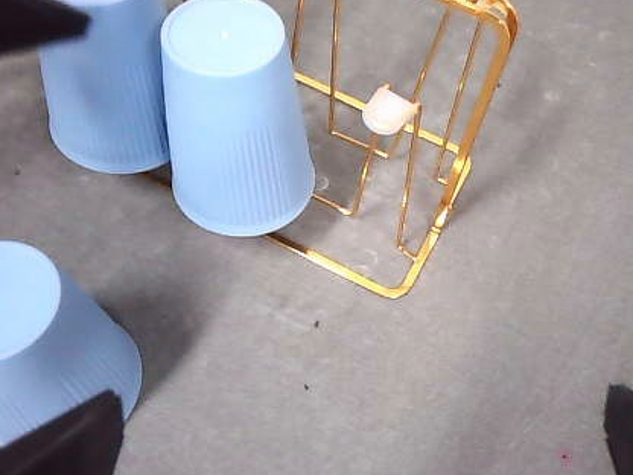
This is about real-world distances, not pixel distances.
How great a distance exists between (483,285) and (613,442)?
0.317 metres

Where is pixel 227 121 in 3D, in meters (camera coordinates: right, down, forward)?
(-0.041, -0.054, 0.325)

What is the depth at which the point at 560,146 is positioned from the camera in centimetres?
48.7

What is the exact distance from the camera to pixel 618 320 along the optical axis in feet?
1.373

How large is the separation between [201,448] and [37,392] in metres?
0.103

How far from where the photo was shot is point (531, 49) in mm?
535

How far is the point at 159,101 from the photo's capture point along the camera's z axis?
381 mm

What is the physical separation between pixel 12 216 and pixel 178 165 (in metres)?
0.141

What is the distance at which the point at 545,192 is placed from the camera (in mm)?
466

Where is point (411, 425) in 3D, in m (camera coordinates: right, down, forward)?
(0.053, 0.106, 0.381)

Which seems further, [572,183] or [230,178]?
[572,183]

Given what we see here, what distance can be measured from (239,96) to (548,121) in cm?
27.6

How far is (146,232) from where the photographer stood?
0.438 meters

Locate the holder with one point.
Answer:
[475, 81]

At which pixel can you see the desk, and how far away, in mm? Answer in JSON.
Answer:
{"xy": [323, 462], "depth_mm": 369}

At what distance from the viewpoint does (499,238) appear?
44.6 centimetres

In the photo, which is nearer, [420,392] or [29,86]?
[420,392]

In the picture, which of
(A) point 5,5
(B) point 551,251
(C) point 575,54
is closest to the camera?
(A) point 5,5

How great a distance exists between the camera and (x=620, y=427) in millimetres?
112
